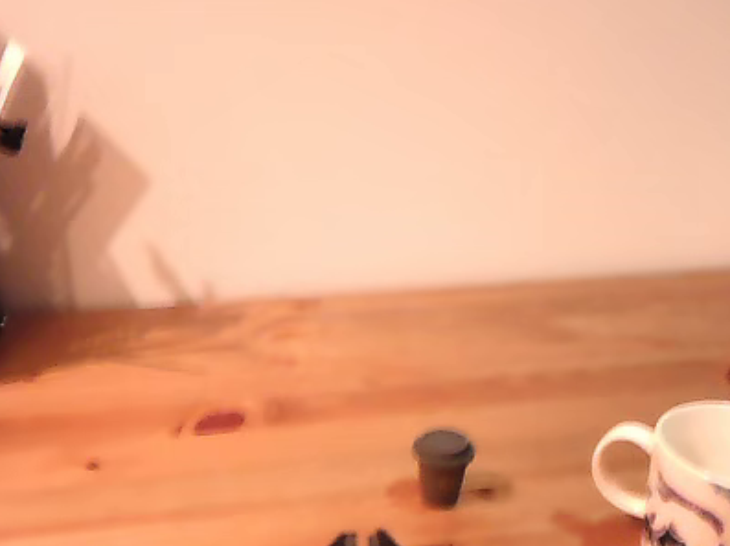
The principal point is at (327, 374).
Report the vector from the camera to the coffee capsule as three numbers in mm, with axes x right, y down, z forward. (66, 53, 476)
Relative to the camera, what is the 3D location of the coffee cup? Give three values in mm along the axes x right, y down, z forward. (185, 60, 392)
